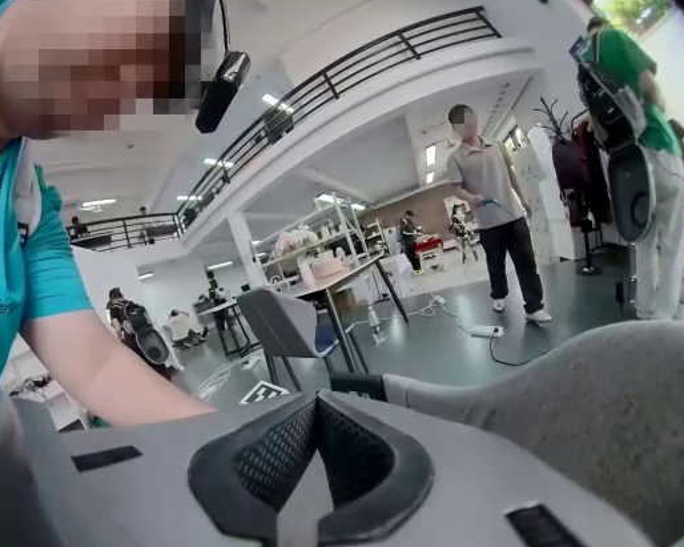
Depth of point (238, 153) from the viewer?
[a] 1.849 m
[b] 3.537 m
b
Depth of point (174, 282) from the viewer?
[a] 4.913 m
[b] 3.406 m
a
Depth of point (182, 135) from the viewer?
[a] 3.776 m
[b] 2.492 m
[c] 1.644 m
a
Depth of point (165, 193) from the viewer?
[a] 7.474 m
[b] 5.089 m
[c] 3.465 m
b
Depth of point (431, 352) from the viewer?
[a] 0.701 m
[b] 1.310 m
b
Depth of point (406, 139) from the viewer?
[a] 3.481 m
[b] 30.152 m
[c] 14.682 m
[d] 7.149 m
a
